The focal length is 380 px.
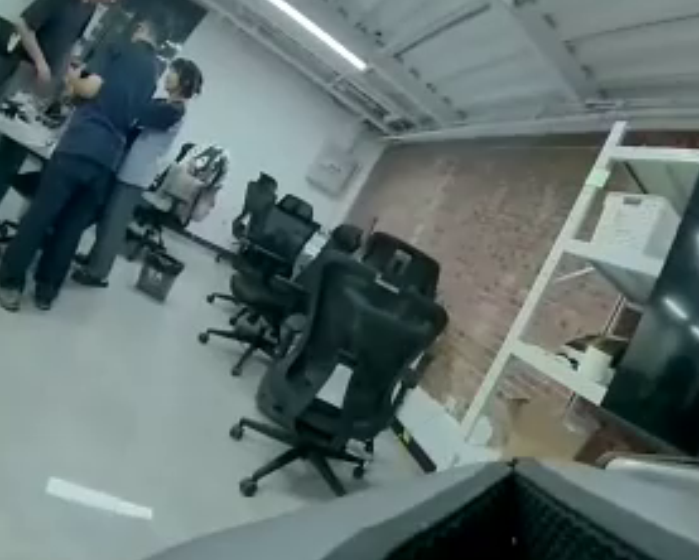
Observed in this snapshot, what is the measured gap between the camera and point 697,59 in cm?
133.3

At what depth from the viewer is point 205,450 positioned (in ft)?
5.233

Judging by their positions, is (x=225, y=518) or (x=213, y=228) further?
(x=213, y=228)

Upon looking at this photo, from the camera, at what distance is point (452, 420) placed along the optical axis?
7.093 ft

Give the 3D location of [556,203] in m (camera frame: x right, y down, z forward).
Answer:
(1.274, -0.513, 2.148)

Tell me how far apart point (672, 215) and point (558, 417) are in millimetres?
769

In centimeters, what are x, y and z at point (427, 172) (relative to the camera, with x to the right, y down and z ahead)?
(76.1, -112.2, 387.5)

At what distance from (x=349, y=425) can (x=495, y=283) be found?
4.647ft

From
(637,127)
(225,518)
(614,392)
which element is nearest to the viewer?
(614,392)

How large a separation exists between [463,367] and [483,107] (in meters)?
2.739

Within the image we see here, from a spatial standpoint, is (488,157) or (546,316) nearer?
(546,316)

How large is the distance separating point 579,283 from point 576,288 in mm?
33

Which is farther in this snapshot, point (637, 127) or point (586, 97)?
point (586, 97)

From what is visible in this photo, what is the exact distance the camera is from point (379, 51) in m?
3.530

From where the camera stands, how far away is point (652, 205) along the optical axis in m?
0.916

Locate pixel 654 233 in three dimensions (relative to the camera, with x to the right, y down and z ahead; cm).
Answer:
(90.7, -15.6, 90.0)

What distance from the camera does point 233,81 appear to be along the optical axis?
4813 mm

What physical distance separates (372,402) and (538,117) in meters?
2.407

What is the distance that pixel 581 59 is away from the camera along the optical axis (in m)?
2.028

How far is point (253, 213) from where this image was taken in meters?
4.797

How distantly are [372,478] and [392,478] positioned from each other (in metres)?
0.144

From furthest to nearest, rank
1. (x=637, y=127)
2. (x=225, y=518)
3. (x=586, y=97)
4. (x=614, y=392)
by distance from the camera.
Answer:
(x=586, y=97), (x=637, y=127), (x=225, y=518), (x=614, y=392)

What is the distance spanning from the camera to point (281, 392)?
148.4 cm
